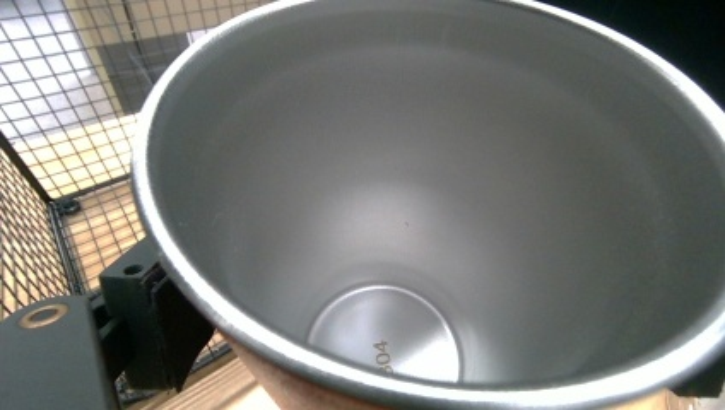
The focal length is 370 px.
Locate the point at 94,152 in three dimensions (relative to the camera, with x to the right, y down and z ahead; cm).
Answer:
(-26.6, -5.2, 36.6)

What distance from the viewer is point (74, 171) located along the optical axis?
34.5 cm

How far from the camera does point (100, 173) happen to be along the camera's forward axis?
0.342 metres

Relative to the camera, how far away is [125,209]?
31.2 centimetres

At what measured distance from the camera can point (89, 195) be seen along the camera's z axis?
1.046ft

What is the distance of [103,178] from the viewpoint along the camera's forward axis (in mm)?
341

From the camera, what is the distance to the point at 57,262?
10.58 inches

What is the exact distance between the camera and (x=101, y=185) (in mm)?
326

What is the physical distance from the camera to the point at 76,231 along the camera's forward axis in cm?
29.2

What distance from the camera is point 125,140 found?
0.384 m
